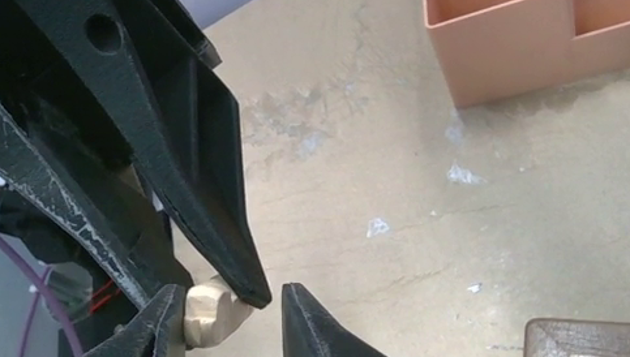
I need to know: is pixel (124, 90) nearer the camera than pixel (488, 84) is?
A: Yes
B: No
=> A: Yes
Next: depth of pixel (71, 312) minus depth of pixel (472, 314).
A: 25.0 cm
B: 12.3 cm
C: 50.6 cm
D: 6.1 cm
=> B: 12.3 cm
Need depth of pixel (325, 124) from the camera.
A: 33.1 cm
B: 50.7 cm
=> B: 50.7 cm
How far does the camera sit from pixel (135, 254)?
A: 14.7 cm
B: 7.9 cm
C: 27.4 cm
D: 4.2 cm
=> A: 14.7 cm
